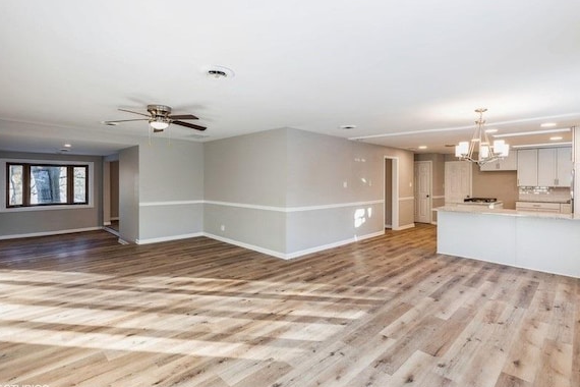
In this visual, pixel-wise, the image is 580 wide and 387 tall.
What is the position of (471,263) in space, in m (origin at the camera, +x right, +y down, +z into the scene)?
(3.05, 1.17, 5.14)

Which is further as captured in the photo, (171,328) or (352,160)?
(352,160)

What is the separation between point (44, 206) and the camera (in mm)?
8016

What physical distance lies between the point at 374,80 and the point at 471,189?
7988 millimetres

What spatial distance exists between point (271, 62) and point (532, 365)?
311 cm

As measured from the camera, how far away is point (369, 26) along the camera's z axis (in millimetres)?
1888

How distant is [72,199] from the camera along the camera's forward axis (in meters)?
8.57

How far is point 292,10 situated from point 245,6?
0.88 feet

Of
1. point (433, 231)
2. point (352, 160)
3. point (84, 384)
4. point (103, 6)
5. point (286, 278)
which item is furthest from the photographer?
point (433, 231)

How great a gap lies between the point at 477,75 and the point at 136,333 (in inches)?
154

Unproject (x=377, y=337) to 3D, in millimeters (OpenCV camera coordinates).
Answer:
(770, 1274, 2728)

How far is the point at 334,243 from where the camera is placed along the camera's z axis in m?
6.31

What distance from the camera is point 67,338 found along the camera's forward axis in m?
2.68

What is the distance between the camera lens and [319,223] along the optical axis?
5.99 metres

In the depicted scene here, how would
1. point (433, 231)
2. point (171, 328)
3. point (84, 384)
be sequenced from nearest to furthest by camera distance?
point (84, 384) → point (171, 328) → point (433, 231)

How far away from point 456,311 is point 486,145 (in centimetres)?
249

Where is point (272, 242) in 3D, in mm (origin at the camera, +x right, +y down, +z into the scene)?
(-334, 913, 5643)

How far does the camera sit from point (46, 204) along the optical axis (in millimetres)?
8116

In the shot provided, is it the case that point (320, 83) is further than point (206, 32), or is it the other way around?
point (320, 83)

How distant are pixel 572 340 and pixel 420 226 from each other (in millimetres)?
6648

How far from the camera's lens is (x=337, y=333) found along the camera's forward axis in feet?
9.17

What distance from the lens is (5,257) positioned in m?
5.57

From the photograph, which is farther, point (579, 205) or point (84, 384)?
point (579, 205)
